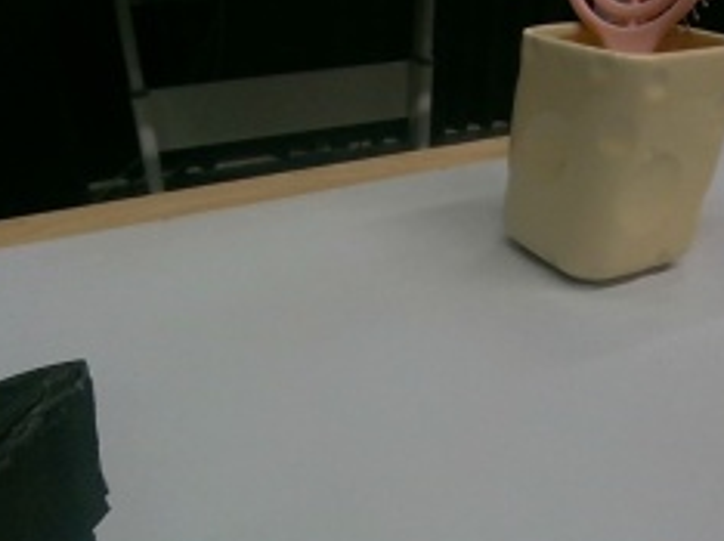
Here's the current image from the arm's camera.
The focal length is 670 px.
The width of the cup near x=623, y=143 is 10 centimetres.
